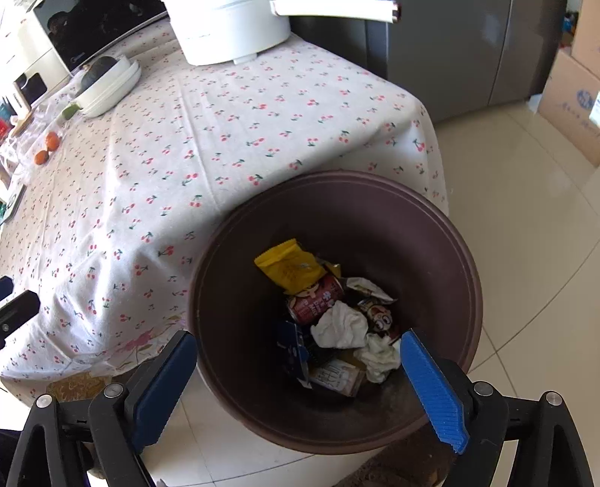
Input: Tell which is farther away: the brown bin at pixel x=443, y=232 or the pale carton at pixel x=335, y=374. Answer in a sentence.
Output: That's the pale carton.
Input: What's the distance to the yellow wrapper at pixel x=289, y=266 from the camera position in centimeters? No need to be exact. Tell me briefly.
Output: Maybe 36 cm.
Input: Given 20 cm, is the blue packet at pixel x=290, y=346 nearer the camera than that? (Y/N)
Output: N
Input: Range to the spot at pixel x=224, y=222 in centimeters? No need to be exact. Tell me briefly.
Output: Roughly 25 cm.
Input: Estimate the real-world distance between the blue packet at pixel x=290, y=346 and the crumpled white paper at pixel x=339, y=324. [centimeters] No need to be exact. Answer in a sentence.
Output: It's about 8 cm.
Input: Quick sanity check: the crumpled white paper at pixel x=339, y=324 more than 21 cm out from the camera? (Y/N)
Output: Y
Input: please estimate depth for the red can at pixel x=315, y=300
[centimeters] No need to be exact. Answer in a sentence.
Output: Its depth is about 41 cm.
